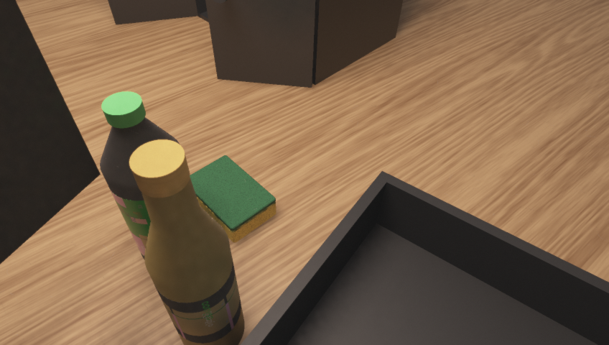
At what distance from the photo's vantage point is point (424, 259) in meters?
0.456

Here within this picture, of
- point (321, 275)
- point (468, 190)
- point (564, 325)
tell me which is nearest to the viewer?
point (321, 275)

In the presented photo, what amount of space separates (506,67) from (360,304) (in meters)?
0.533

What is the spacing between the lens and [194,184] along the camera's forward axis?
1.599 ft

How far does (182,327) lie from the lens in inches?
13.18

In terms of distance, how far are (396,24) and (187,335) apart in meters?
0.643

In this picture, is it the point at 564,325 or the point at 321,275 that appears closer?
the point at 321,275

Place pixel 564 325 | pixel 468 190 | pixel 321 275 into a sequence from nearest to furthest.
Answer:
1. pixel 321 275
2. pixel 564 325
3. pixel 468 190

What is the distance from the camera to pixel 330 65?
2.233 ft

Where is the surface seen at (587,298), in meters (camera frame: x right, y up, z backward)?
(0.252, -0.112, -0.372)

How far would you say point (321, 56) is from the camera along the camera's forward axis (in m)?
0.649

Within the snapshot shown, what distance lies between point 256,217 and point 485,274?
249 millimetres

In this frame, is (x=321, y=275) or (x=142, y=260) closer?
(x=321, y=275)

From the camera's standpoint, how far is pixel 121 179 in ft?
1.129

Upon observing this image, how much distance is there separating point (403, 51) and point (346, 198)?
370 millimetres

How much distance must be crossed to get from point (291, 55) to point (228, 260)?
409 millimetres

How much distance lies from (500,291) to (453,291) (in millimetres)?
49

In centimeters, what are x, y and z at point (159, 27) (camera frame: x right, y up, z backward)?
(-27.7, 27.5, -79.5)

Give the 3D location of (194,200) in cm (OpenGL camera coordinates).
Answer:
(-6.8, -1.7, -25.8)

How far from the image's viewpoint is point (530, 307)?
421mm

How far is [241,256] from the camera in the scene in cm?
45.7

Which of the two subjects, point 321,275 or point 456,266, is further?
point 456,266

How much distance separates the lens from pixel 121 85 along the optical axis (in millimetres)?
665
